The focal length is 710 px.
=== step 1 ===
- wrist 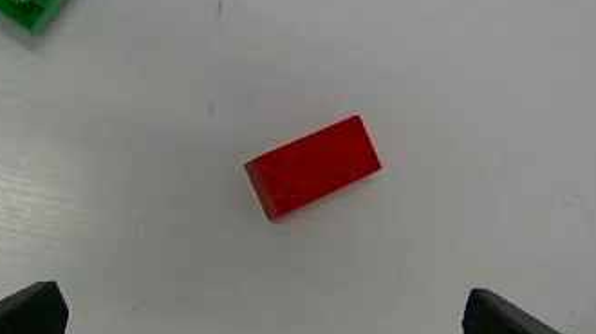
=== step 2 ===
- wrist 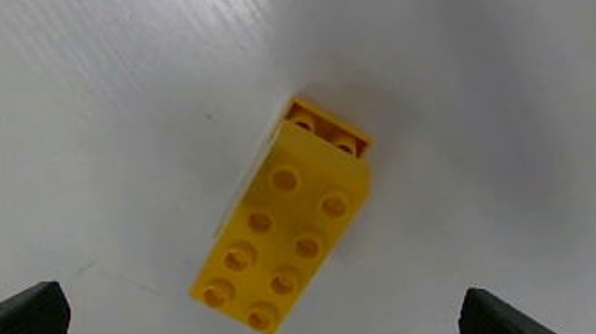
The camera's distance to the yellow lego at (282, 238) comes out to 21.5 cm.
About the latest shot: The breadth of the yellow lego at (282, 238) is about 3.2 cm.
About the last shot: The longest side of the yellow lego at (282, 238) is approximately 7.5 cm.
